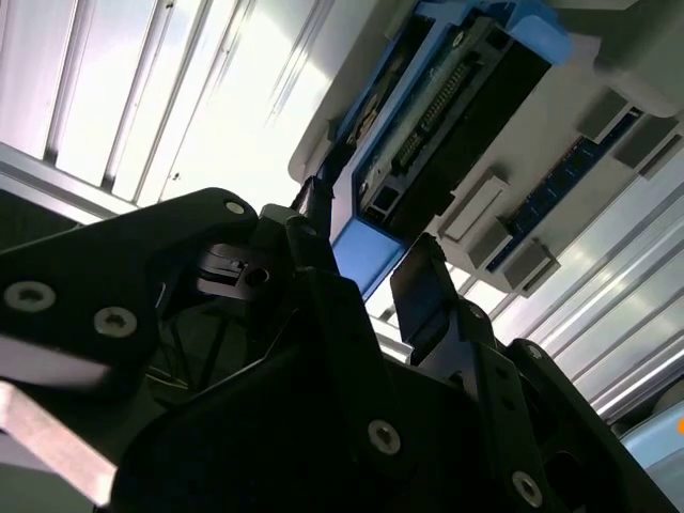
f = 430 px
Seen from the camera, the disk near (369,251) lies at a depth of 14.3 cm.
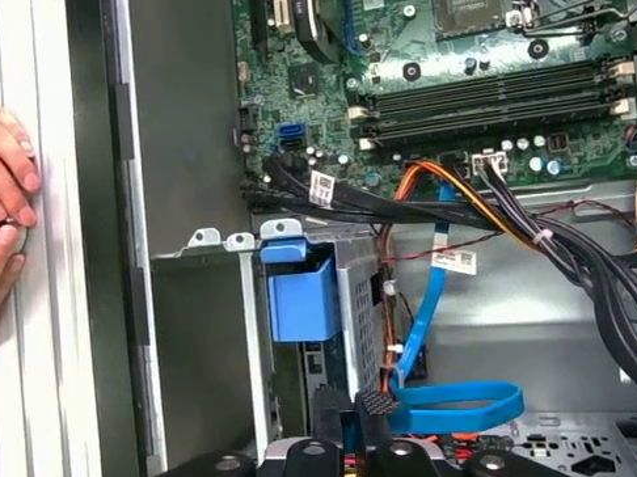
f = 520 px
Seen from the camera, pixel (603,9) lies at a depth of 28.4 cm.
